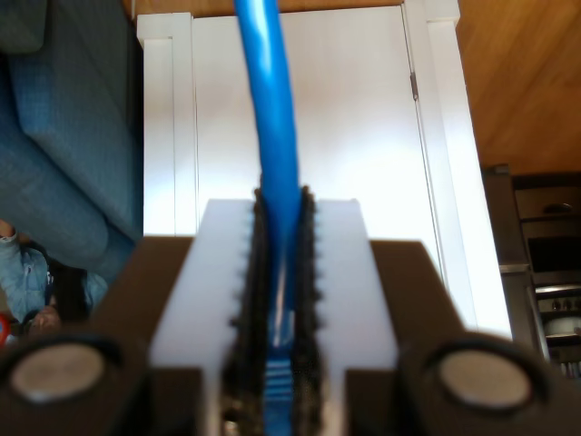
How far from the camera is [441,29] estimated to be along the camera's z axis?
169.1cm

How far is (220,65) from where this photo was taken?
1.544 metres

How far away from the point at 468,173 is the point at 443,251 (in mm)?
247

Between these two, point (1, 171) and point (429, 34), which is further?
point (429, 34)

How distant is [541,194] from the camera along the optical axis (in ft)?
10.949

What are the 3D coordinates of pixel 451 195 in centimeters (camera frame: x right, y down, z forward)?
(42.2, -5.6, 151.4)

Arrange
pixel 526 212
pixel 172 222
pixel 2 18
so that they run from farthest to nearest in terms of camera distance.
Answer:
pixel 526 212 > pixel 172 222 > pixel 2 18

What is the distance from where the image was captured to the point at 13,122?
0.968 metres

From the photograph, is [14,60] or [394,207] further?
[394,207]

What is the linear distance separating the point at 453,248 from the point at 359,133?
0.405 meters

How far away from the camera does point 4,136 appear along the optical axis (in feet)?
3.106

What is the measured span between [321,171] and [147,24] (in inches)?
25.65

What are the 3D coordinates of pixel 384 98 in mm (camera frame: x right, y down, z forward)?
(251, -337, 1591)

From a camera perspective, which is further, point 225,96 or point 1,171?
point 225,96

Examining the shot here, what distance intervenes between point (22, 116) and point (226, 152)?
55.8 centimetres

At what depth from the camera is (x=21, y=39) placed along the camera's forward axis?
0.903 metres

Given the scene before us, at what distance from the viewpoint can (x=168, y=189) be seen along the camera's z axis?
1403 mm

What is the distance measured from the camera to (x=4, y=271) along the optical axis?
2.318 metres

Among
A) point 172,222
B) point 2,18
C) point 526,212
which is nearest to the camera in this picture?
point 2,18

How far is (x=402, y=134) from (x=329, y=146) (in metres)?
0.211

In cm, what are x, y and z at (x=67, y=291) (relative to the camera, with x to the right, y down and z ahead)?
(-97.8, 32.0, 237.3)

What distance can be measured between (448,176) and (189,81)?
75.9 cm

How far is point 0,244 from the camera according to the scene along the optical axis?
2286 millimetres
